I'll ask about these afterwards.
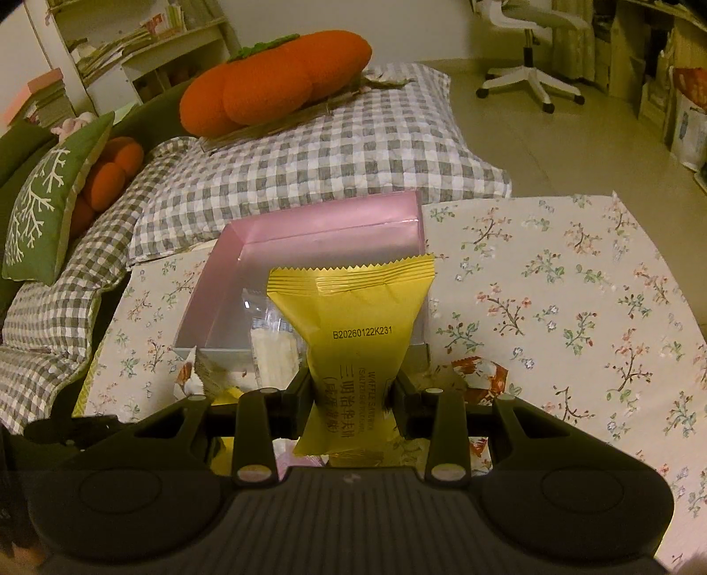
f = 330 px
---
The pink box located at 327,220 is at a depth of 40.2 cm.
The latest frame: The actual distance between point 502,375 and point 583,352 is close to 9.4 cm.
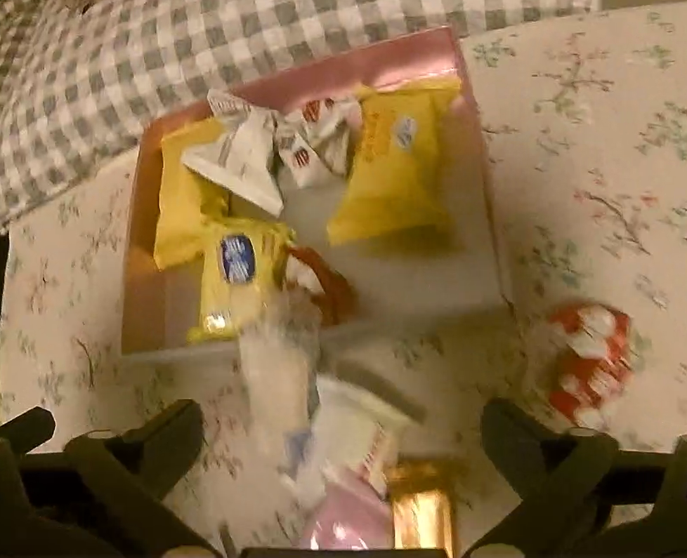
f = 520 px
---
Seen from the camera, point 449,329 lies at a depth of 28.9 cm.
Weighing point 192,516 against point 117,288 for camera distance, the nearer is point 192,516.
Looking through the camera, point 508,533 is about 6.1 cm away.
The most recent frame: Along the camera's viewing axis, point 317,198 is 35.9 cm out.
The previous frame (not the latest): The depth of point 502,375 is 23.1 cm.
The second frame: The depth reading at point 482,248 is 30.7 cm.
